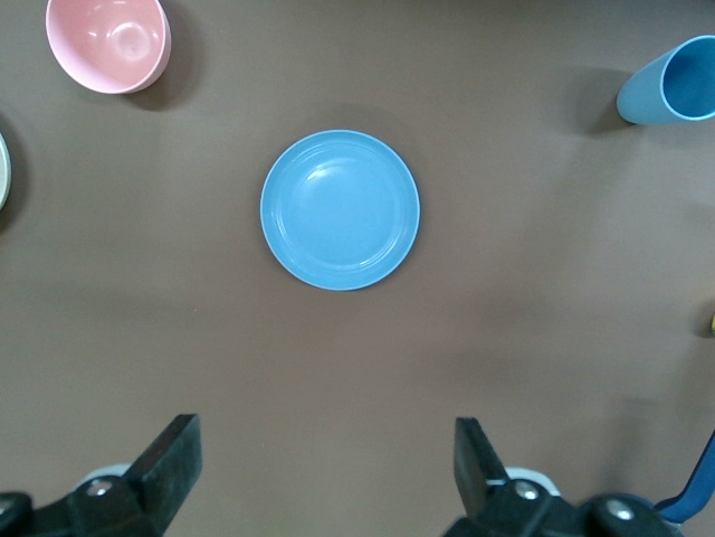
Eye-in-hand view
- fingers to the blue plate at (341, 208) forward along the gripper's pointing direction: 407 millimeters
